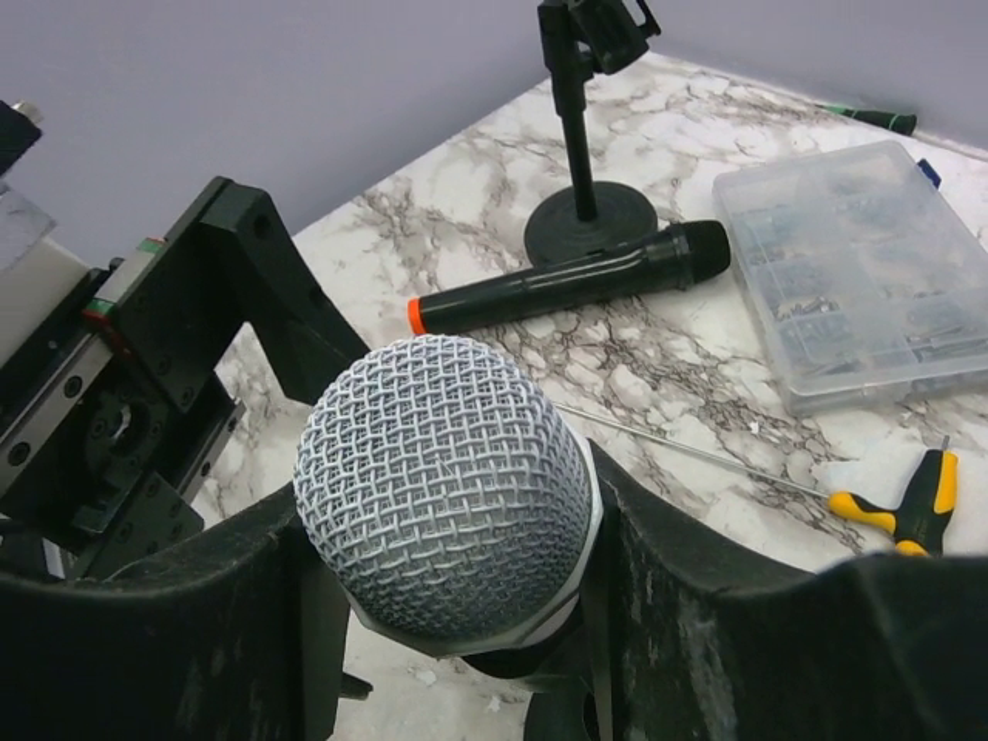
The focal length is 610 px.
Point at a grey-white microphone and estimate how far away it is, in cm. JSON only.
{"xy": [448, 494], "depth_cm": 9.0}
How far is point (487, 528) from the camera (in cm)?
8.9
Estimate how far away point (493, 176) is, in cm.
60.3
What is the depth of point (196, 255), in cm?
18.2
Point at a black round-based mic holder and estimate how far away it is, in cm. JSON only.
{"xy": [558, 238], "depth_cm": 49.6}
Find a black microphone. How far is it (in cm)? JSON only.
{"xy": [681, 255], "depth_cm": 42.4}
